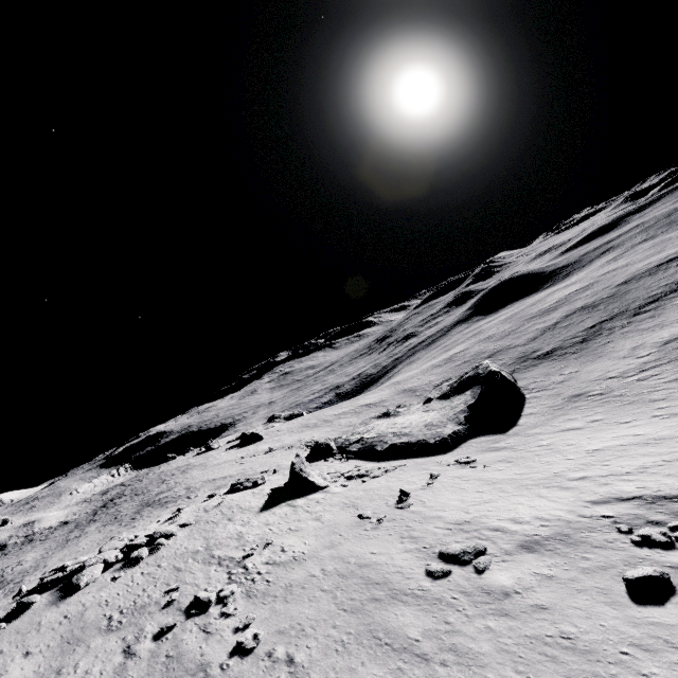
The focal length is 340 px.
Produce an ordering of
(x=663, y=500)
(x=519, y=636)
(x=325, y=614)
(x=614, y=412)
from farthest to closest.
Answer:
(x=614, y=412), (x=663, y=500), (x=325, y=614), (x=519, y=636)

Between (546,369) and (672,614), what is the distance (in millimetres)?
45155

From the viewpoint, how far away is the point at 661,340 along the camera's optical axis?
127 feet

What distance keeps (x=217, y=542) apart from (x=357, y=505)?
910 cm

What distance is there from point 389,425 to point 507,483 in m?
23.0

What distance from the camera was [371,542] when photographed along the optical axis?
17.8 metres

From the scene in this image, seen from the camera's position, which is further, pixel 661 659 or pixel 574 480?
pixel 574 480

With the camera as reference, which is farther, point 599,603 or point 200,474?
point 200,474

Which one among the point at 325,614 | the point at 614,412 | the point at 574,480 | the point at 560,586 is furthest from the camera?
the point at 614,412

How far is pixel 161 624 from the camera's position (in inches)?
589

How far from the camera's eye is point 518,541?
1502 cm

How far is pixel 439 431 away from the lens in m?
36.3

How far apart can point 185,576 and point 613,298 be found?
76757mm

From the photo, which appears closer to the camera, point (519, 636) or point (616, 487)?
point (519, 636)

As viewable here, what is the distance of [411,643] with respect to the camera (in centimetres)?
1116

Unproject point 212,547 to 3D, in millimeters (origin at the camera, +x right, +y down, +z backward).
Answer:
(-7731, 12713, -20703)

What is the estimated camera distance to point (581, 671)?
898 cm

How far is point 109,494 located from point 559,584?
87.6 meters

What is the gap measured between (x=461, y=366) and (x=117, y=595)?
229ft

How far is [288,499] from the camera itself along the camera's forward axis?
26.1 metres

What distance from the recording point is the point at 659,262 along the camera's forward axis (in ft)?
220

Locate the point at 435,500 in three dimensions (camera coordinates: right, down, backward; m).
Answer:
(6.04, 10.07, -21.14)

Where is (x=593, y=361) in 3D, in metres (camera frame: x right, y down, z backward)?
(32.76, 2.93, -43.59)
